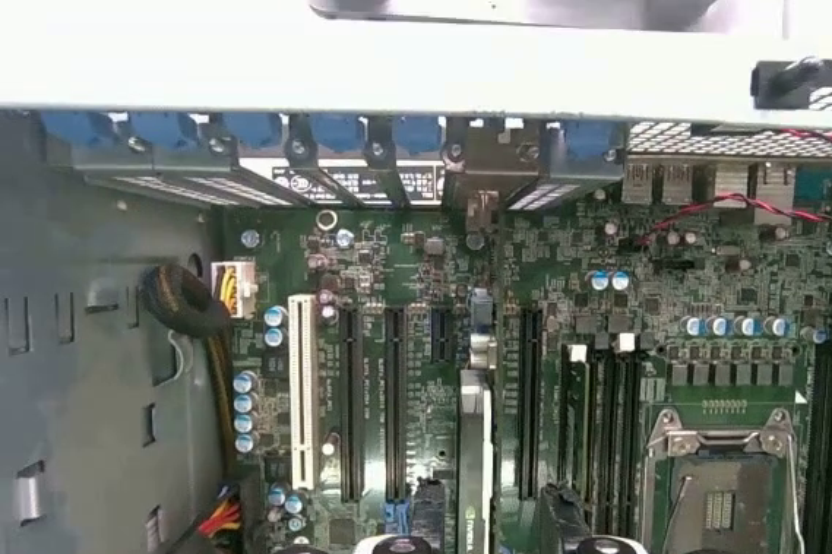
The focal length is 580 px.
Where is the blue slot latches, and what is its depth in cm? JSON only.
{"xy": [337, 132], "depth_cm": 13.6}
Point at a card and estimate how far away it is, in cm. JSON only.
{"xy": [473, 506], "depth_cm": 20.2}
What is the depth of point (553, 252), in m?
0.265
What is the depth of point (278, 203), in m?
0.239
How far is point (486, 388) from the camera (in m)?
0.204
